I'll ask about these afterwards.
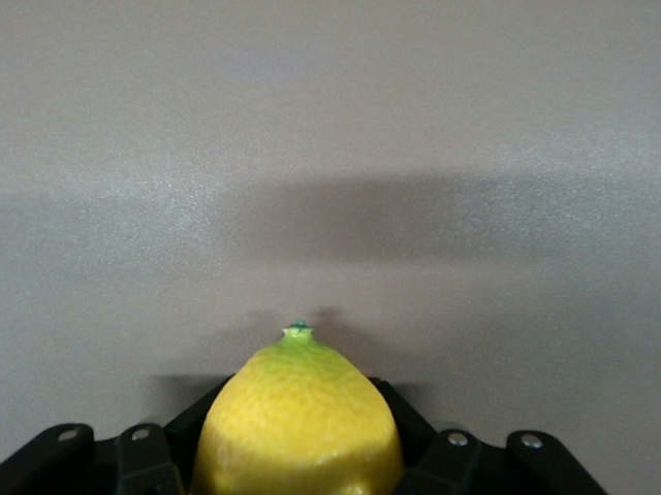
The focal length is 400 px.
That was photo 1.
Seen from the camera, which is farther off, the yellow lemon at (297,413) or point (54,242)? point (54,242)
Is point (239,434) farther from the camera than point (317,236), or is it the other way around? point (317,236)
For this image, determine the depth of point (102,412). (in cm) 14.7
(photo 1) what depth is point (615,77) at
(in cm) 13.8
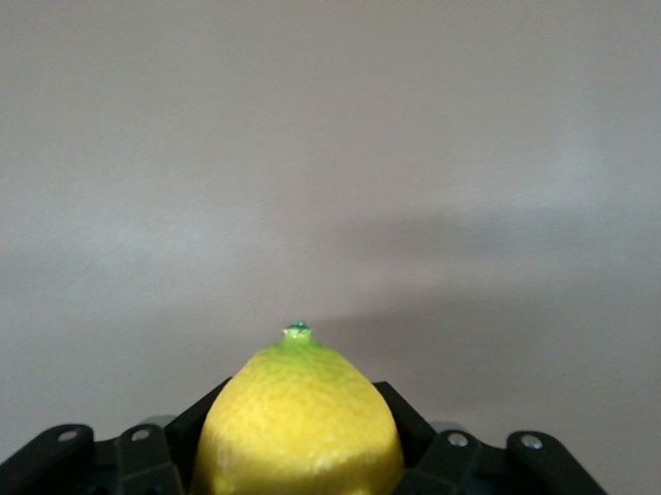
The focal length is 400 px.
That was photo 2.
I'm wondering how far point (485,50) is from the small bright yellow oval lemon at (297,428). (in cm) 27.9
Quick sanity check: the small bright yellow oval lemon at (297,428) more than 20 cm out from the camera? no
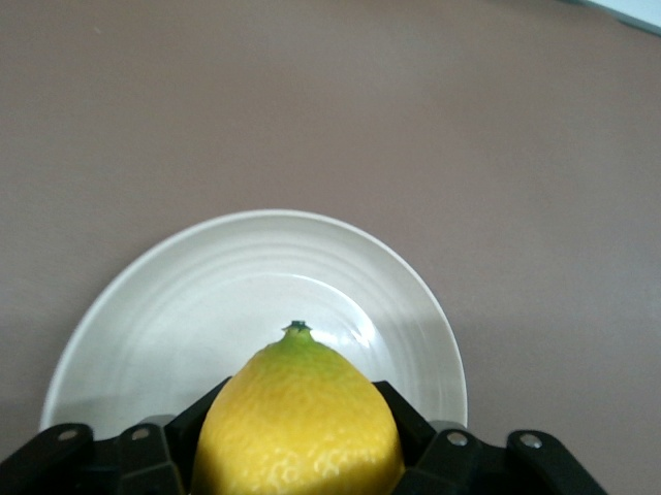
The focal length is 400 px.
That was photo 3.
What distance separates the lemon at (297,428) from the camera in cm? 10.2
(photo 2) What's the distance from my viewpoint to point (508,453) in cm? 10.3
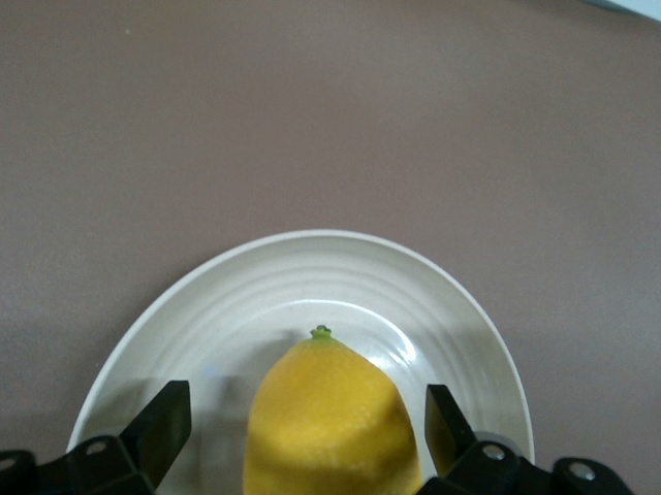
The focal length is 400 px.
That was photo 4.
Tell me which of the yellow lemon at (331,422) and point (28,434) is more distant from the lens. point (28,434)
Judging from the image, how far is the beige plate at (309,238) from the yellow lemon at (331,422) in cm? 7.7
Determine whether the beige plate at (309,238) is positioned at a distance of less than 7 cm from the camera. no
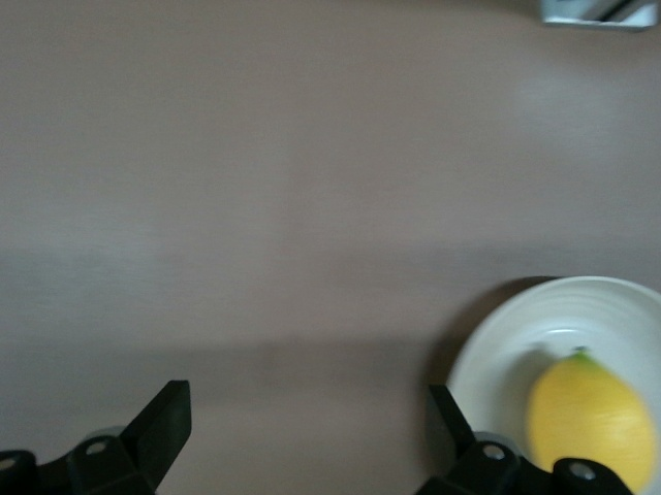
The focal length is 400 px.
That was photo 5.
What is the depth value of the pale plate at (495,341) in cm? 26.5
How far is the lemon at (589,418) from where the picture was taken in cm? 23.5
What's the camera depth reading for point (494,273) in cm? 28.3
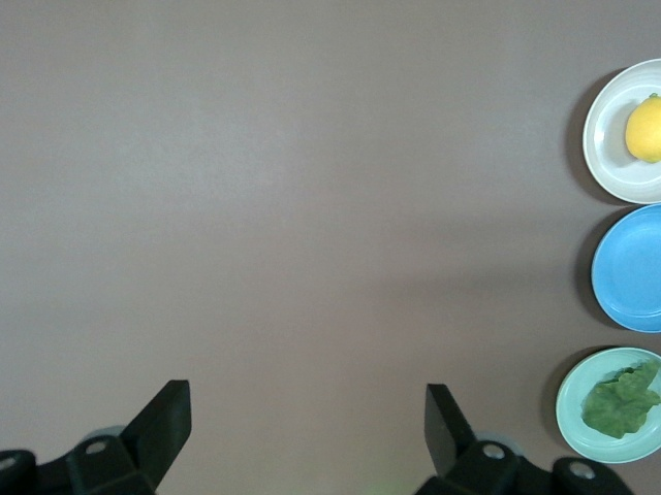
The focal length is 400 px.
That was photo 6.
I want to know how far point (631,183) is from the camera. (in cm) 58.5
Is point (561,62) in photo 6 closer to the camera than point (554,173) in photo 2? no
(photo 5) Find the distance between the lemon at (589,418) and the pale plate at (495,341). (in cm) 6.6
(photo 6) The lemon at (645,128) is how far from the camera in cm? 53.6
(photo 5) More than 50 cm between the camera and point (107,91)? no
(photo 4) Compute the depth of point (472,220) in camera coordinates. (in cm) 23.7
